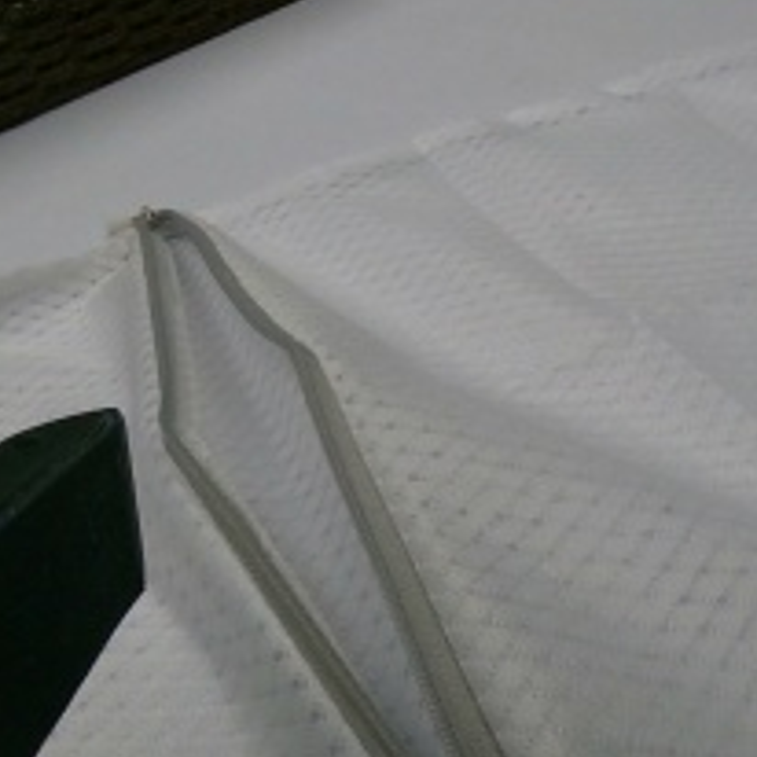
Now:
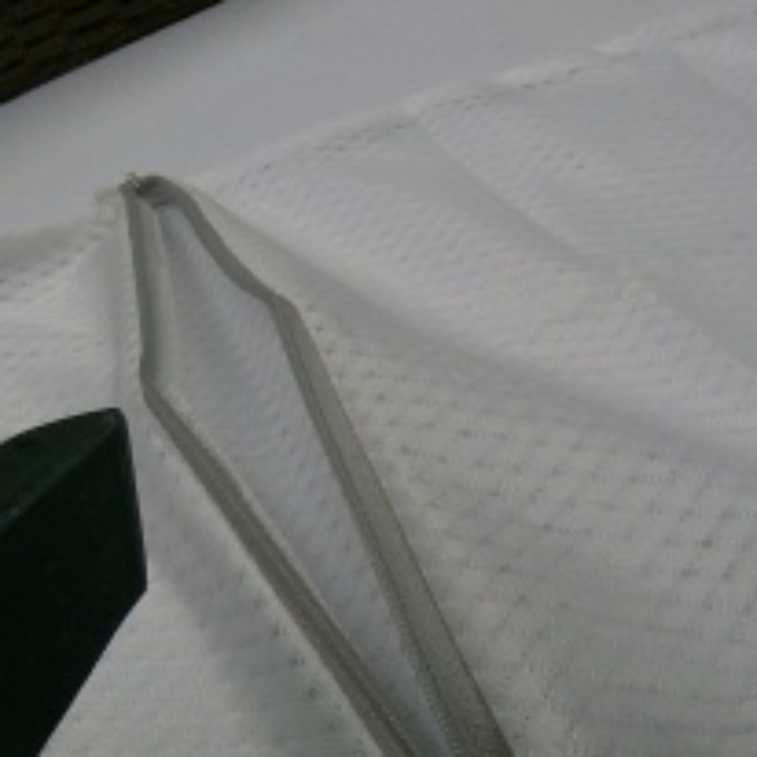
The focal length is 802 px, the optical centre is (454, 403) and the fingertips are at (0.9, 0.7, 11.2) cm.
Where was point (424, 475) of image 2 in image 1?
[445, 530]
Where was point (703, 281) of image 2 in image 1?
[713, 329]
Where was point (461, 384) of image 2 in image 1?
[480, 435]
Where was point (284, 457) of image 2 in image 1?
[299, 501]
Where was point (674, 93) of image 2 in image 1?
[682, 136]
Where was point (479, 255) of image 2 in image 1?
[491, 298]
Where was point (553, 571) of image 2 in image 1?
[574, 628]
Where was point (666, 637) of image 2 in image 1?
[687, 699]
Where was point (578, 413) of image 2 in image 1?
[595, 465]
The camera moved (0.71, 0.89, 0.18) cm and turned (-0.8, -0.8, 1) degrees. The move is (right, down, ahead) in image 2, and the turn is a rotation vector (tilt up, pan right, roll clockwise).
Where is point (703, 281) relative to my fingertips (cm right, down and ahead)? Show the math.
Match in image 1: (713, 329)
Lens distortion: small
Corrected for the turn = (713, 329) rotated by (0.8, 0.8, -1) degrees = (724, 313)
Parallax in y = 313 - 281 = 32 px
Pixels from centre = 313 - 403 = -90 px
Depth = (focal length * move down - pixels from centre * move ahead) / parallax = (802 * 0.89 - (-90) * 0.18) / 32 = (713.78 - (-16.2)) / 32 = 729.98 / 32 = 22.8 cm
Right of the camera = (x - centre x) * depth / focal length = (703 - 454) * 22.8 / 802 = 7.1 cm
Down from the camera = (y - centre y) * depth / focal length = (281 - 403) * 22.8 / 802 = -3.5 cm
Offset = (right, down, depth) - fingertips = (7.1, -3.5, 22.8) - (0.9, 0.7, 11.2) = (6.2, -4.2, 11.6) cm
Between the fingers? no
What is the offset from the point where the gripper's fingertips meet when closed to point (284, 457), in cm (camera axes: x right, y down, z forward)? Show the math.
Match in image 1: (299, 501)
Lens distortion: small
Corrected for the turn = (299, 501) rotated by (0.8, 0.8, -1) degrees = (312, 492)
Parallax in y = 492 - 457 = 35 px
Pixels from centre = 492 - 403 = 89 px
Depth = (focal length * move down - pixels from centre * move ahead) / parallax = (802 * 0.89 - 89 * 0.18) / 35 = (713.78 - 16.02) / 35 = 697.76 / 35 = 19.9 cm
Right of the camera = (x - centre x) * depth / focal length = (284 - 454) * 19.9 / 802 = -4.2 cm
Down from the camera = (y - centre y) * depth / focal length = (457 - 403) * 19.9 / 802 = 1.3 cm
Offset = (right, down, depth) - fingertips = (-4.2, 1.3, 19.9) - (0.9, 0.7, 11.2) = (-5.1, 0.6, 8.7) cm
Between the fingers? no
